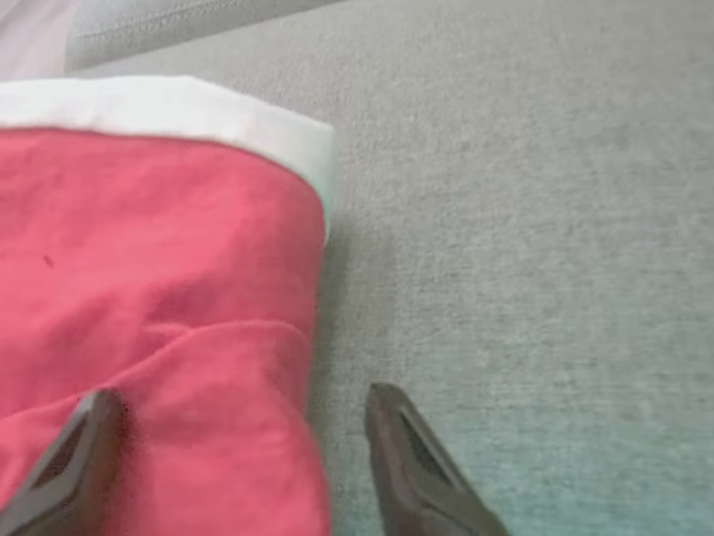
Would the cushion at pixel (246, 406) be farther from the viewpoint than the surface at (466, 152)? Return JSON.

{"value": false}

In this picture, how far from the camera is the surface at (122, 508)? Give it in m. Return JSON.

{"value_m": 0.09}

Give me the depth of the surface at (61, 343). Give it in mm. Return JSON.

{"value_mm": 100}

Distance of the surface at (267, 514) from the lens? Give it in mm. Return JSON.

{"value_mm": 85}

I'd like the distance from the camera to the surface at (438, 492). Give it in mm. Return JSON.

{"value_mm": 82}

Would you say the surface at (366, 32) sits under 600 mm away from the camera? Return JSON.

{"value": true}

